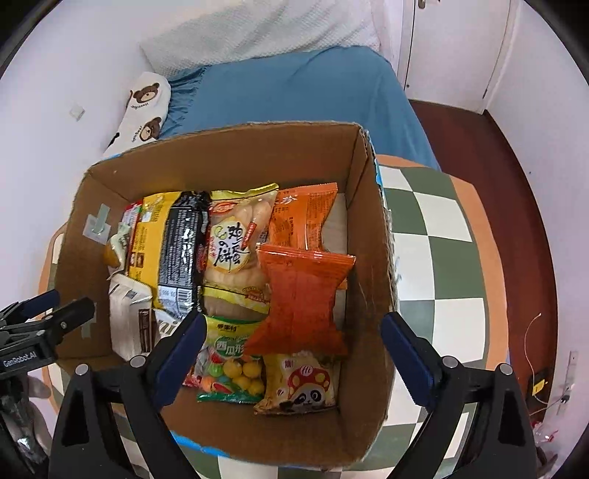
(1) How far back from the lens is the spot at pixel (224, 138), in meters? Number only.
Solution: 0.180
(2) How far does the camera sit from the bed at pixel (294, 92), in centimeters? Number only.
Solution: 84.2
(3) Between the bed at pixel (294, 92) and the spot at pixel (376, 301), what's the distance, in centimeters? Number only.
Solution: 101.5
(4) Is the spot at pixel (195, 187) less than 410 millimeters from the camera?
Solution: Yes
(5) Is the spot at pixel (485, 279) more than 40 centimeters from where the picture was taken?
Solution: No
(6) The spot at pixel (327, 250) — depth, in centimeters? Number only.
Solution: 23.7
